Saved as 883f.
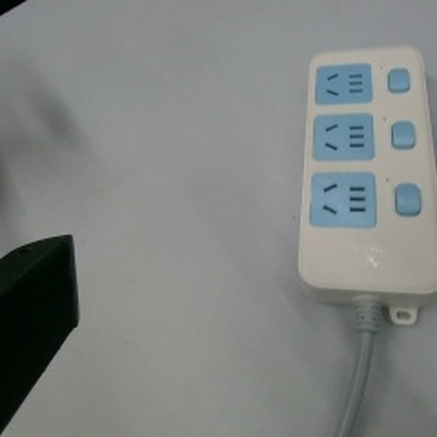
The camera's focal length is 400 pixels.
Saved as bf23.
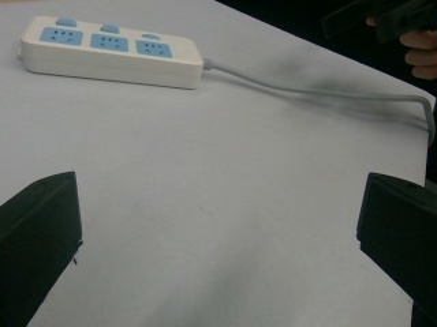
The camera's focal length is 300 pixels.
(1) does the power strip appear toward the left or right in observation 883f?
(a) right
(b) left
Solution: a
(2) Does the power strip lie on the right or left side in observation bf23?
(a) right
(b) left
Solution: b
